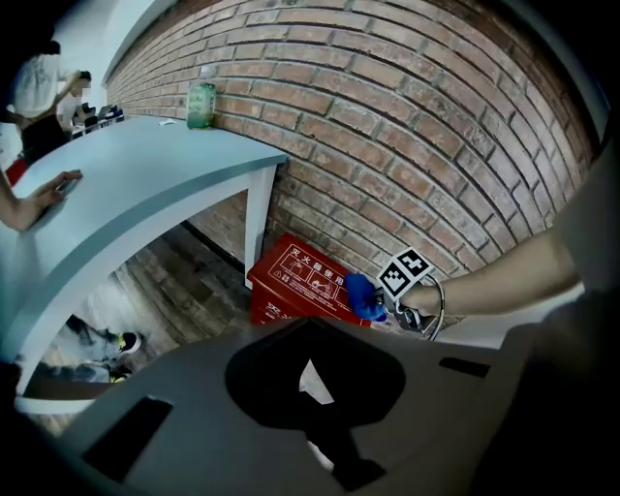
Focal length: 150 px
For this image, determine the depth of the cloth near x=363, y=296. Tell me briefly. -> 14.7 inches from the camera.
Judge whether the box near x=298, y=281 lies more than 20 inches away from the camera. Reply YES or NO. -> NO
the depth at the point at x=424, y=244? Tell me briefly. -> 14.0 inches.
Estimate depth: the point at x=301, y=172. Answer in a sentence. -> Its depth is about 15.1 inches.
